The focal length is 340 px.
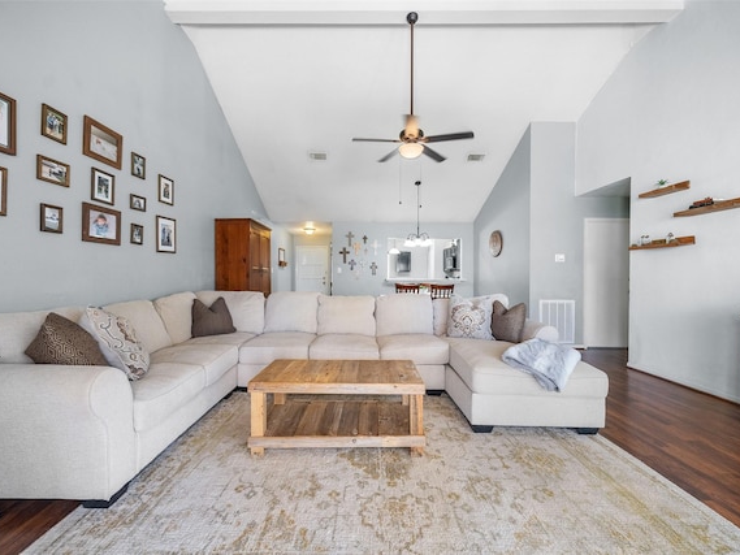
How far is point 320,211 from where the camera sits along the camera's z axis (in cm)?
694

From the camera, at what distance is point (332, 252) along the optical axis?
7438mm

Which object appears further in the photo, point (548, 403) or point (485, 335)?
point (485, 335)

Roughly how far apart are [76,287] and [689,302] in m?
5.14

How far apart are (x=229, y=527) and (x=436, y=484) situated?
3.12ft

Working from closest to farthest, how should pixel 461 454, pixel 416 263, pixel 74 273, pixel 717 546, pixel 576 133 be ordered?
pixel 717 546 → pixel 461 454 → pixel 74 273 → pixel 576 133 → pixel 416 263

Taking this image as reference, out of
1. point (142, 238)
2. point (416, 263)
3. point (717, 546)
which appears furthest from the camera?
point (416, 263)

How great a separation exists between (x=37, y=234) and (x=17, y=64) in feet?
3.26

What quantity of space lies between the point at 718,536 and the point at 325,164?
552 centimetres

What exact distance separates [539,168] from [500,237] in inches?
53.9

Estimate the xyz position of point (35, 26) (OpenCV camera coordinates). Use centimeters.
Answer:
(-207, -155, 204)

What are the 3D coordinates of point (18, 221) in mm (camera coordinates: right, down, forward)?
(-2094, -333, 1962)

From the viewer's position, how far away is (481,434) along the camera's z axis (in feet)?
7.38

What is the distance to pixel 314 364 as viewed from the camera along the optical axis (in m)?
2.28

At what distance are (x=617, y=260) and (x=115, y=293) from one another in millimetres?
6027

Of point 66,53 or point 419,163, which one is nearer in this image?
point 66,53

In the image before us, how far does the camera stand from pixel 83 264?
8.01 feet

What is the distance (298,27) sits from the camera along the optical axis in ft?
12.3

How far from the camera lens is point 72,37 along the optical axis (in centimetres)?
228

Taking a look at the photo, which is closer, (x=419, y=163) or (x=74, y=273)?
(x=74, y=273)

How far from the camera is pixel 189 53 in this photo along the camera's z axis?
380cm

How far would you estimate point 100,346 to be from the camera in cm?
184

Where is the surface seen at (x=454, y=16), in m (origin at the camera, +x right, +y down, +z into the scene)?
(0.82, -2.57, 3.41)
